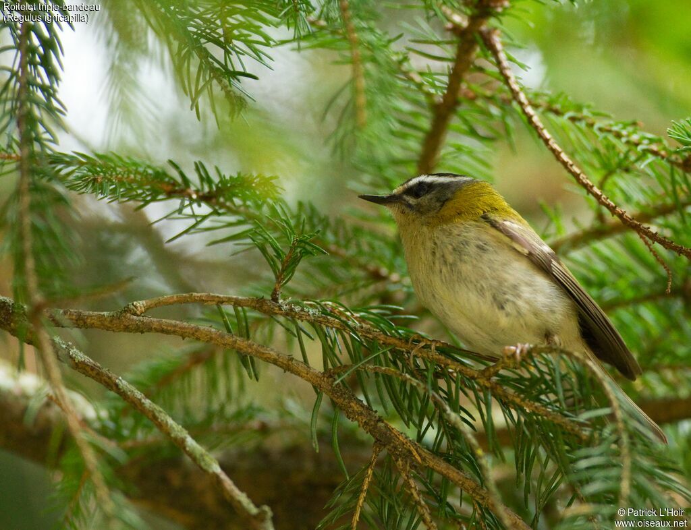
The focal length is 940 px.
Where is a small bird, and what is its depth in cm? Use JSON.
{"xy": [496, 274], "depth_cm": 19.6}
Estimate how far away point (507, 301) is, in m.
0.195
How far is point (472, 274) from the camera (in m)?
0.196
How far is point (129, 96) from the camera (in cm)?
18.8
